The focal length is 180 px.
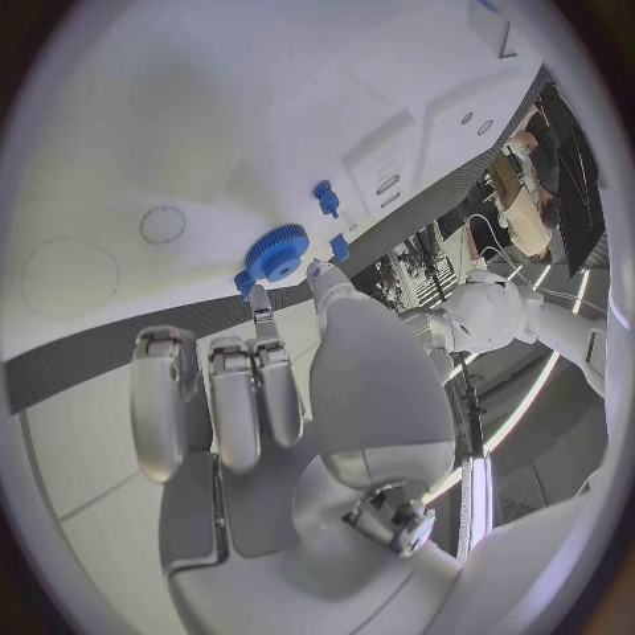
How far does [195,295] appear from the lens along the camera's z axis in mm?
148

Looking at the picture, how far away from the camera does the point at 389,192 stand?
161 mm

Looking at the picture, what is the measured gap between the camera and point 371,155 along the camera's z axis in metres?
0.100

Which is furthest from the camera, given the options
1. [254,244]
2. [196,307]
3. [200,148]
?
[196,307]

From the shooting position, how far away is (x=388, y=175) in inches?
5.11

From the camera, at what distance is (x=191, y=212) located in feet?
0.235

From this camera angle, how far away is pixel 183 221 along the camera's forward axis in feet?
0.239

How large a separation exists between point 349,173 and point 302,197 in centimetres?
3.8

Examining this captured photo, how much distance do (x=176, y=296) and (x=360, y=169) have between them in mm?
168

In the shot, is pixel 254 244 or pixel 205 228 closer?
pixel 205 228

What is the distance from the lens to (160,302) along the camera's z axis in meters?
0.119

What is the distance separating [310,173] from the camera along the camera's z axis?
0.319 ft

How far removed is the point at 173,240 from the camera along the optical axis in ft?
0.255

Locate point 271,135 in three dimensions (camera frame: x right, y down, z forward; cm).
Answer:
(-1.7, -6.3, 6.1)

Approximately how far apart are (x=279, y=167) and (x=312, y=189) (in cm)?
3.7

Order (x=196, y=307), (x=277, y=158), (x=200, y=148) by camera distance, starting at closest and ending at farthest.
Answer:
(x=200, y=148), (x=277, y=158), (x=196, y=307)

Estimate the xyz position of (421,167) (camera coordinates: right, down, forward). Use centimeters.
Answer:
(11.2, -12.3, 13.8)

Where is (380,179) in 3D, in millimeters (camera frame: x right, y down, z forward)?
(59, -96, 131)

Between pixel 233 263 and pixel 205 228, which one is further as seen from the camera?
pixel 233 263

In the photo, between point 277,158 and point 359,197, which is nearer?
point 277,158

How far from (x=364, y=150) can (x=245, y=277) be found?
0.131 m

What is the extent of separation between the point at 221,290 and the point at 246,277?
3.4 centimetres

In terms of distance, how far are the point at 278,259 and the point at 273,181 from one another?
2.36 inches
